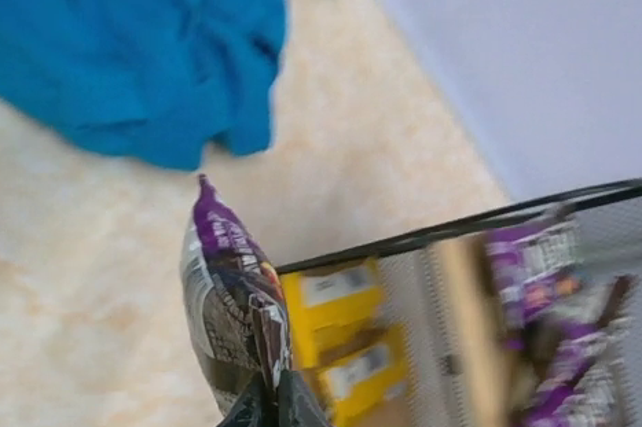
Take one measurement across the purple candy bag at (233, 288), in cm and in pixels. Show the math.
Physical span ≈ 2.6 cm
Edge pixels: (184, 301), (278, 278)
Apparent span = √((278 − 184)² + (301 − 278)²) = 97 px
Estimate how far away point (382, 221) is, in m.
0.545
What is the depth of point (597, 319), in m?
0.350
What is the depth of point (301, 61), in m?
0.498
